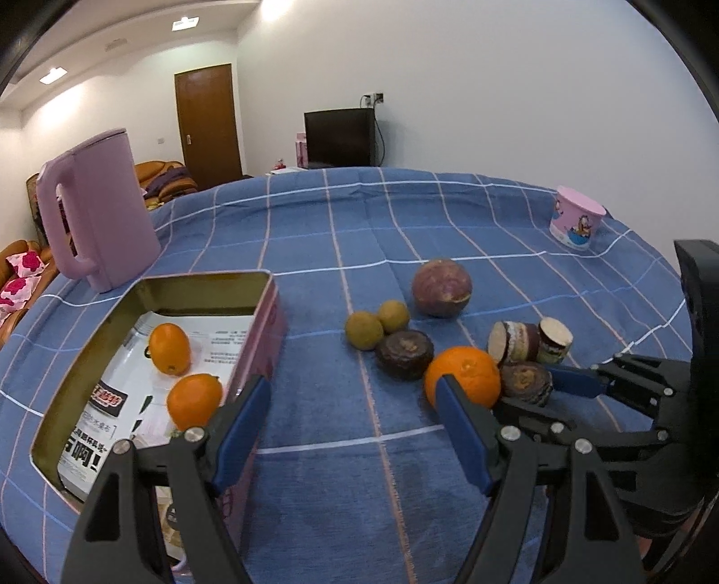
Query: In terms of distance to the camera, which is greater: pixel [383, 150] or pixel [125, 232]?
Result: Pixel [383, 150].
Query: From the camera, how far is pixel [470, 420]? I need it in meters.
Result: 0.079 m.
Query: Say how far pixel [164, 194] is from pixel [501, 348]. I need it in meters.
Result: 3.329 m.
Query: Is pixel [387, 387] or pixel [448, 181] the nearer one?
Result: Pixel [387, 387].
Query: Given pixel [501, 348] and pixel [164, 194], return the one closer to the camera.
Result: Pixel [501, 348].
